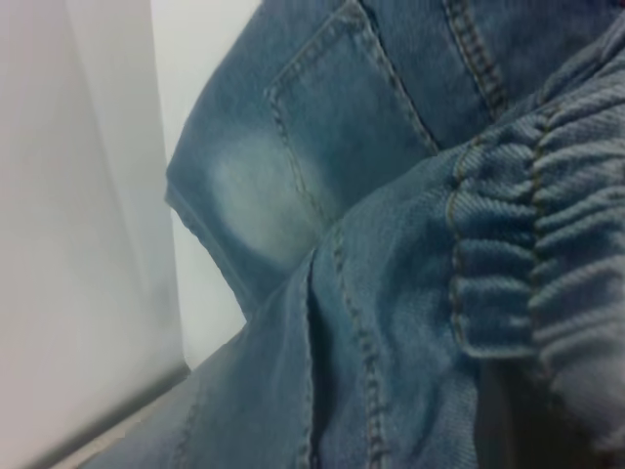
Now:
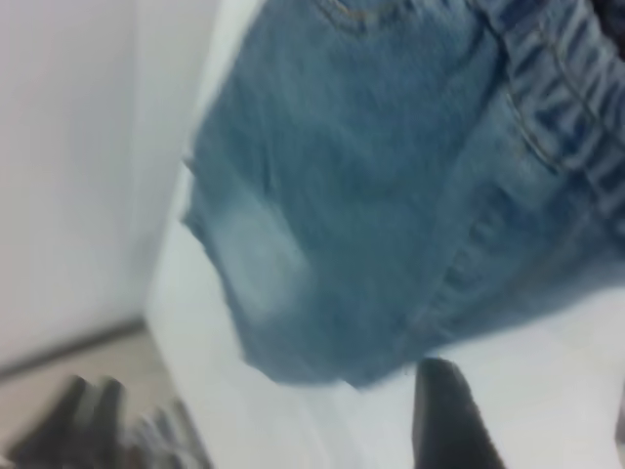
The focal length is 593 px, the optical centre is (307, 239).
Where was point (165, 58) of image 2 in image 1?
[127, 111]
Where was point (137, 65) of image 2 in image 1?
[102, 124]
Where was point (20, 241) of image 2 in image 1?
[39, 316]
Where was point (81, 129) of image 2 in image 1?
[66, 196]
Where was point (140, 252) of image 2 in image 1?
[158, 301]
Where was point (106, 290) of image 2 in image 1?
[136, 345]
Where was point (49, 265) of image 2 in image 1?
[73, 332]
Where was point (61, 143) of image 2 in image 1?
[50, 214]
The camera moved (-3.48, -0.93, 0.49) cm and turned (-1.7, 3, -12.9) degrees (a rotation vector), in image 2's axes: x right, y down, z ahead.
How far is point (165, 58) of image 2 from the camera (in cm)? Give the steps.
Match in image 1: (127, 111)
Lens distortion: small
Corrected for the turn = (127, 111) rotated by (1.7, -3, 12.9) degrees = (127, 49)
Shift in x = 127 - 165 = -38 px
Pixels from centre = 127 - 307 = -180 px
Depth = (focal length · move right - pixels from centre · move ahead) / shift = (593 · (-3.48) - (-180) · 0.49) / (-38) = (-2063.64 - (-88.2)) / (-38) = -1975.44 / (-38) = 52.0 cm
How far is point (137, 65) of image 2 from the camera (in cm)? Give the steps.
Match in image 1: (102, 124)
Lens distortion: small
Corrected for the turn = (102, 124) rotated by (1.7, -3, 12.9) degrees = (99, 56)
Shift in x = 99 - 137 = -38 px
Pixels from centre = 99 - 307 = -208 px
Depth = (focal length · move right - pixels from centre · move ahead) / shift = (593 · (-3.48) - (-208) · 0.49) / (-38) = (-2063.64 - (-101.92)) / (-38) = -1961.72 / (-38) = 51.6 cm
